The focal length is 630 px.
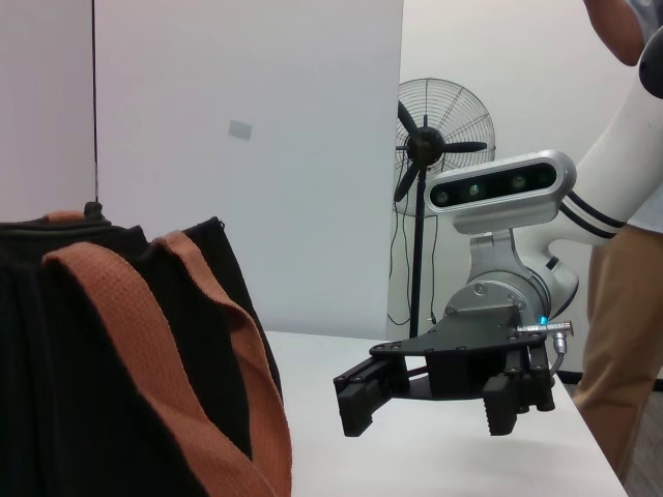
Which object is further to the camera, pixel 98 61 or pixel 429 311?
pixel 429 311

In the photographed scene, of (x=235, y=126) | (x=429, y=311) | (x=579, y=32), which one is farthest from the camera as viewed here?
(x=429, y=311)

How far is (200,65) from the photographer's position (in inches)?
31.50

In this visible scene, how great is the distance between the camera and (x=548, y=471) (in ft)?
1.662

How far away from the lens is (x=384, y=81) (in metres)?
0.766

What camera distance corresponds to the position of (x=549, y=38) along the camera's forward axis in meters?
2.051

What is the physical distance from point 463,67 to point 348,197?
147.6 centimetres

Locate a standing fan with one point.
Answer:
(436, 155)

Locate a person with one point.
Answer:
[631, 260]

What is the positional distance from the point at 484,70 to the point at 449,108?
0.160 metres

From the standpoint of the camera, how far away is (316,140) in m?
0.790

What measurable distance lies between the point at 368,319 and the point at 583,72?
5.239 feet

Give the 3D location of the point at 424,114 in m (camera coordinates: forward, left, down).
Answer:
(2.164, -0.341, -0.469)

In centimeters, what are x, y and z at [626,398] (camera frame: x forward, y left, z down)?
(118.8, -56.2, 27.4)

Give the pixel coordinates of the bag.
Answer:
(104, 352)

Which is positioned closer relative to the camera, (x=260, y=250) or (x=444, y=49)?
(x=260, y=250)

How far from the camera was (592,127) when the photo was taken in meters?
2.087

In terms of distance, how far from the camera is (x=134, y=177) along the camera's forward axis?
0.843 meters

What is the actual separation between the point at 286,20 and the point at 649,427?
1.969m

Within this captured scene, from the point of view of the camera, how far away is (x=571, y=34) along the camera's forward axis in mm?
2040
